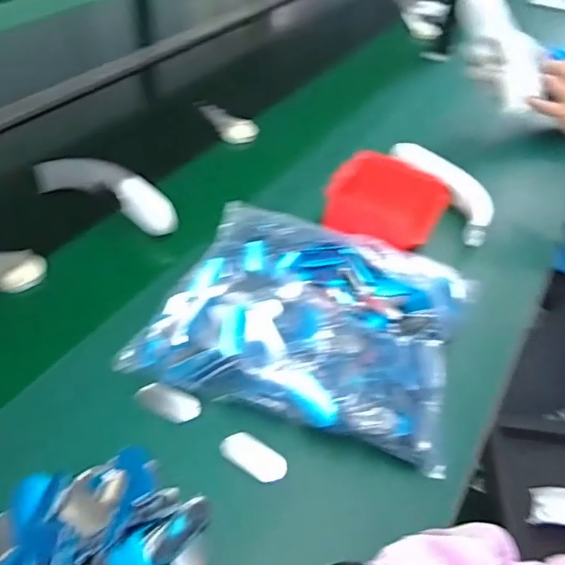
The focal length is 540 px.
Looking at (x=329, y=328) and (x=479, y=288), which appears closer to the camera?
(x=329, y=328)

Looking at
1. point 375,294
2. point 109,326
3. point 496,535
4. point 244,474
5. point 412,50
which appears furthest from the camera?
point 412,50

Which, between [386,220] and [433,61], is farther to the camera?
[433,61]

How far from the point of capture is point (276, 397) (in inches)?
19.63

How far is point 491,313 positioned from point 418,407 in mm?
160

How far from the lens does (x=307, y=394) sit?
49.6 centimetres

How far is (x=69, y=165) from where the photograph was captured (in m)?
0.686

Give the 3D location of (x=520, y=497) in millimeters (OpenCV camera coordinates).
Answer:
(274, 248, 620)

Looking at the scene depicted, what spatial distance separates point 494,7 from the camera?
799 mm

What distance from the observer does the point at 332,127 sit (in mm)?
1127

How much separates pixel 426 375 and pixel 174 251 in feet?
1.218

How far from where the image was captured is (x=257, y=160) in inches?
45.33

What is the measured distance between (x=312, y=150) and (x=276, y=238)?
55.3 centimetres

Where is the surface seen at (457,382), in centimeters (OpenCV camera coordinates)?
(17.4, 10.0, 53.8)

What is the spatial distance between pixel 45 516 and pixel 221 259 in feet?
0.999

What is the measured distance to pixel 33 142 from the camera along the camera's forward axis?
5.675ft

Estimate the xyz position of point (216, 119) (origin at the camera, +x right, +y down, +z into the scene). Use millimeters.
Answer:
(-109, -271, 895)

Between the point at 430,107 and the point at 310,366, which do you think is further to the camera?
the point at 430,107

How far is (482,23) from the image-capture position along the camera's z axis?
0.815 meters

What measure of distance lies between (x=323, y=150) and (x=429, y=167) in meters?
0.403

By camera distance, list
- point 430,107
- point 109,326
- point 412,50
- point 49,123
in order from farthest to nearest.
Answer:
point 49,123 > point 412,50 > point 430,107 > point 109,326

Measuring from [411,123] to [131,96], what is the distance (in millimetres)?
1105

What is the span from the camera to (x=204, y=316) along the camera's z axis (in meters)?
0.529
